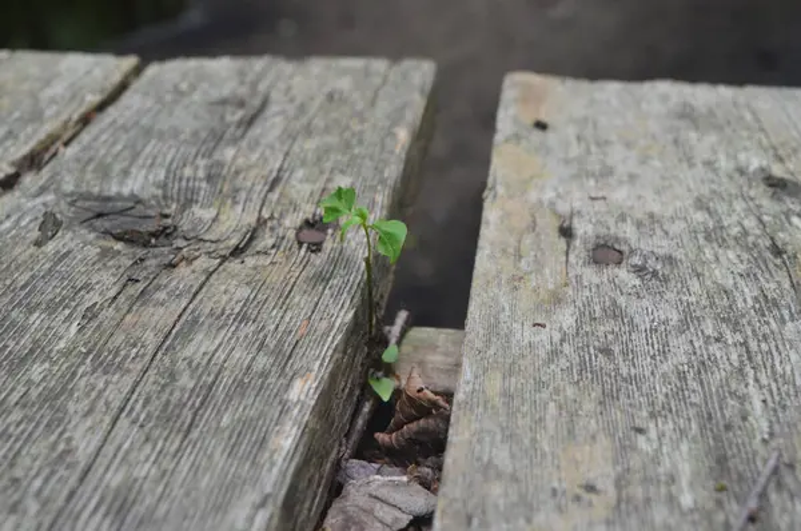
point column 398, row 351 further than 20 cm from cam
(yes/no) yes
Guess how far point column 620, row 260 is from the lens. 39.8 cm
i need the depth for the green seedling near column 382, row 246 39.0 cm
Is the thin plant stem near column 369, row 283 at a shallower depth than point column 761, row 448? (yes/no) no
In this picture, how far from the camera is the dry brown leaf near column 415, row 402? 38.7 cm
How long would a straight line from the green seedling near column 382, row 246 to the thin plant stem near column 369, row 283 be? 1.3 cm
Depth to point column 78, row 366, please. 35.9 cm
